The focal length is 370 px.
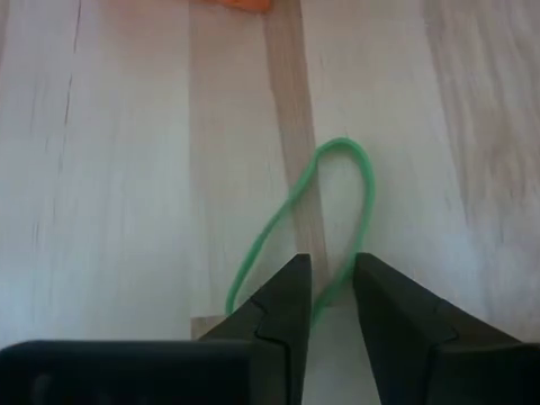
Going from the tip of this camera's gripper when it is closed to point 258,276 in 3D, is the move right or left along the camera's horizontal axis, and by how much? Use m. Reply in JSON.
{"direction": "left", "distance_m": 0.023}

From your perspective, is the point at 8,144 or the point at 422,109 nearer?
the point at 422,109

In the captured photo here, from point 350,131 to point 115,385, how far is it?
9.6cm

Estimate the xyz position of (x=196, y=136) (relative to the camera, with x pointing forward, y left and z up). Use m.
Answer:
(0.122, 0.024, 0.022)

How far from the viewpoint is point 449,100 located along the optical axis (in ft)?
0.364

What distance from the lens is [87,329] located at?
4.41 inches

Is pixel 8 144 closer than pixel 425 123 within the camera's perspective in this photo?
No

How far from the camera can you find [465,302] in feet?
0.316

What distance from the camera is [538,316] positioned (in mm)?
92

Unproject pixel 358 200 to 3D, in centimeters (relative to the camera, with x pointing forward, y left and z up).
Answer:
(10.8, -2.7, 0.1)

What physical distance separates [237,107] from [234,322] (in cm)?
7.7

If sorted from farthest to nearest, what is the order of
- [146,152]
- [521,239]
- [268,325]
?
[146,152] → [521,239] → [268,325]

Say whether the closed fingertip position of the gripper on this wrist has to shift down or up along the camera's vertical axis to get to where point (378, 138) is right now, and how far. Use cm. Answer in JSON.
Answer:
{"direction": "up", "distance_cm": 3.9}

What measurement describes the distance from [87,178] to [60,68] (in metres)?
0.045

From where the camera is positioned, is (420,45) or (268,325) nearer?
(268,325)

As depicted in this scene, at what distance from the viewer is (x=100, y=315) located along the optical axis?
0.112m

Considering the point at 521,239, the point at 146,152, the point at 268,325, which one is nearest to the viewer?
the point at 268,325

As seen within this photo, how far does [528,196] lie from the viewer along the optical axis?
3.95 inches

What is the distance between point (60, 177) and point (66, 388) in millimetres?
104

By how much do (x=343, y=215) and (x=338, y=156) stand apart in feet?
0.061

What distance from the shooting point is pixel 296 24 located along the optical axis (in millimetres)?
126

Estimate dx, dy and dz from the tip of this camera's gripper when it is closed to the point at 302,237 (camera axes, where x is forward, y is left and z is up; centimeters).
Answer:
(0.0, 1.0, 0.9)

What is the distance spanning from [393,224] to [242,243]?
0.045m

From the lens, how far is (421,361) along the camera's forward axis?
2.41 inches

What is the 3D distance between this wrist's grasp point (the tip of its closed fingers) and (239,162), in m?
0.044

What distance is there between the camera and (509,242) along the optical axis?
0.098 m

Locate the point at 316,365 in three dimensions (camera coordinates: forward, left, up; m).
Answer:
(0.099, -0.013, -0.045)
